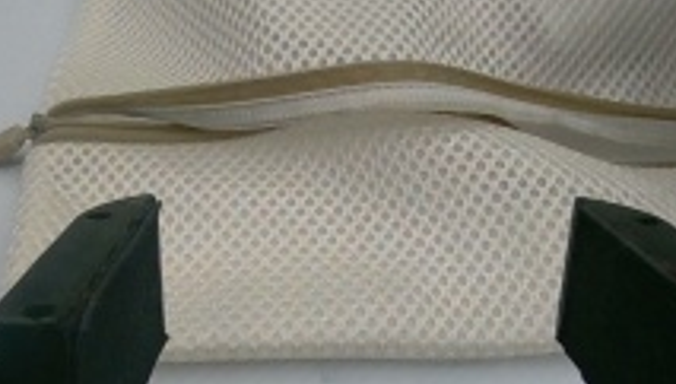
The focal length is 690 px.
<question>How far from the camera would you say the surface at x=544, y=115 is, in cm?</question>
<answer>21.6 cm.</answer>
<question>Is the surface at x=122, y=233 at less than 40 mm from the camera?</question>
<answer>No.</answer>
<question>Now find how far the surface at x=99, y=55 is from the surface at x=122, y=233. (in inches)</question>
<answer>6.7 in.</answer>
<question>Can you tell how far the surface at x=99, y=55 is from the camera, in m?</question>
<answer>0.239 m.</answer>
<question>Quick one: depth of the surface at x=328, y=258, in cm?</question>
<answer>18.4 cm.</answer>
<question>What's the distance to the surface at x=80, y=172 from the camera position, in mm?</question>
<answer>191 mm.</answer>
